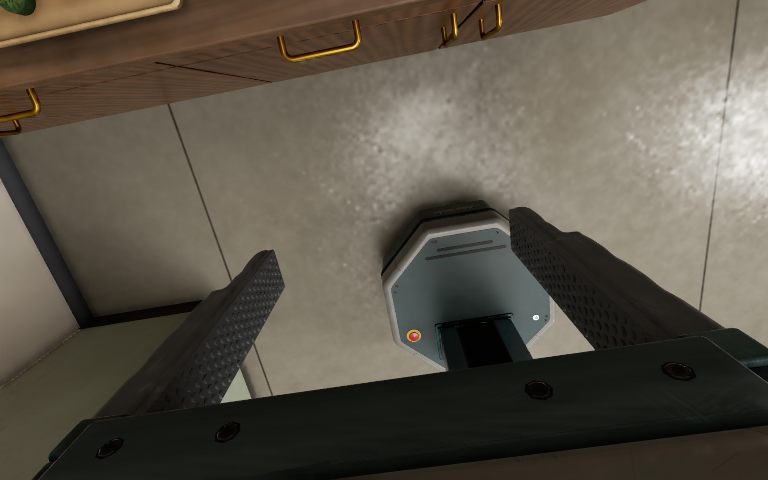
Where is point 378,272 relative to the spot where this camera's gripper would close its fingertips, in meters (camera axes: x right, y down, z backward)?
(-0.026, 0.121, -1.253)

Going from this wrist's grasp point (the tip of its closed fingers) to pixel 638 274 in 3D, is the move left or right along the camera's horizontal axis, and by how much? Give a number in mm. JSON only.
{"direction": "right", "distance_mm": 74}

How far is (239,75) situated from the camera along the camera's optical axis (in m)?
0.854

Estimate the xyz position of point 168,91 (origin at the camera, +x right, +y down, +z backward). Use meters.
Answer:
(-0.512, -0.353, -0.891)

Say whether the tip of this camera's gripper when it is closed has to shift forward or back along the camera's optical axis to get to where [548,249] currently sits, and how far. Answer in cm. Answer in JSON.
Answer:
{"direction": "back", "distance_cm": 6.0}

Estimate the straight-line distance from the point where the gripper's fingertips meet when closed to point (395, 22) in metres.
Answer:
0.531

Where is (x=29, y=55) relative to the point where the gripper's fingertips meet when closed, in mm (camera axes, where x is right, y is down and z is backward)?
(-415, -219, -226)

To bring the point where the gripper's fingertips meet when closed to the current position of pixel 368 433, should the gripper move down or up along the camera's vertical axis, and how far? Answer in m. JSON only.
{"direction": "down", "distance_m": 0.028}

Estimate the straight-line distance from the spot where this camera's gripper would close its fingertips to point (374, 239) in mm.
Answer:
1207

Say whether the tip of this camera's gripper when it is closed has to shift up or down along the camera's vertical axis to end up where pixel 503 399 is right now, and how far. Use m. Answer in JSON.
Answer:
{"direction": "down", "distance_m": 0.023}

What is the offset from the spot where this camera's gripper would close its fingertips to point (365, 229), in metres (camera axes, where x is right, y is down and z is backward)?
(-0.074, -0.044, -1.193)

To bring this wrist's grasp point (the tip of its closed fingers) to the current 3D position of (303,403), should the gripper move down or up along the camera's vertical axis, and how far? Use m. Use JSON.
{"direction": "down", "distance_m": 0.027}

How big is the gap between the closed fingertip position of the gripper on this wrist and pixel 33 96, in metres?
0.677

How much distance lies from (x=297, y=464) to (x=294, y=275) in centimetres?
145.1

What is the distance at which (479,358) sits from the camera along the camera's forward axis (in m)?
1.057

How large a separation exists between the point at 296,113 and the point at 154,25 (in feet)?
2.819

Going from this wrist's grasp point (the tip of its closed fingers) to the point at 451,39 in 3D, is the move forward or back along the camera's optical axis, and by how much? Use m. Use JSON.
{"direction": "forward", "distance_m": 0.444}

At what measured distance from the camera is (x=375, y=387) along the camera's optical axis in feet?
0.248

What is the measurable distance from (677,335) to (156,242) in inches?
64.30

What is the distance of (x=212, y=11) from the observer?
417 millimetres
